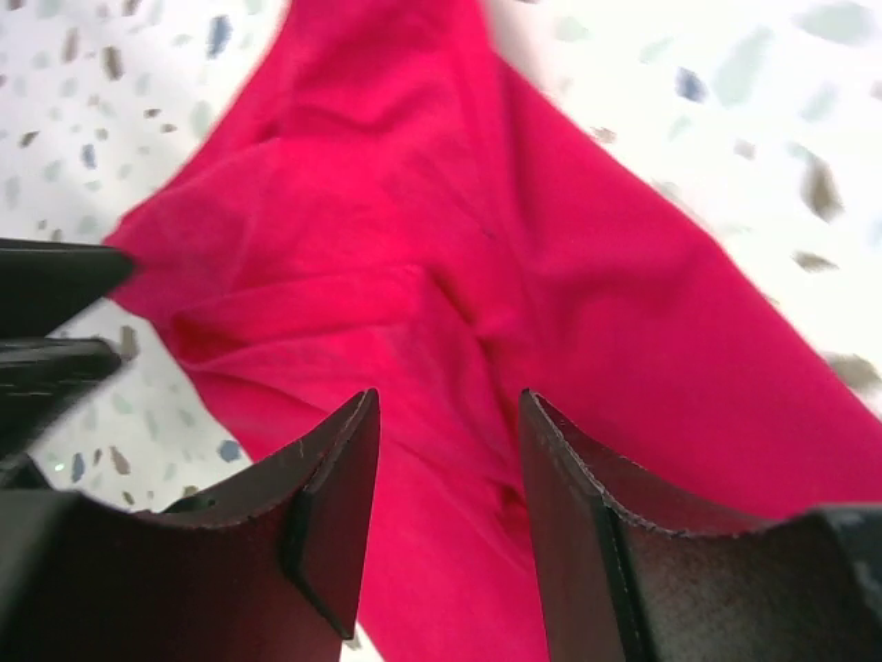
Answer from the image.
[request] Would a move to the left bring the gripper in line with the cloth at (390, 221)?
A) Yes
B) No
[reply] A
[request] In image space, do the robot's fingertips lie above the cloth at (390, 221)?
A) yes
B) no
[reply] B
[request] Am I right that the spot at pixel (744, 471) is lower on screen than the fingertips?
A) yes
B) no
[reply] A
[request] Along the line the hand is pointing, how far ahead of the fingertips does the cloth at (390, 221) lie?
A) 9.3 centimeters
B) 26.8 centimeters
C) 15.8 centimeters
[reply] A
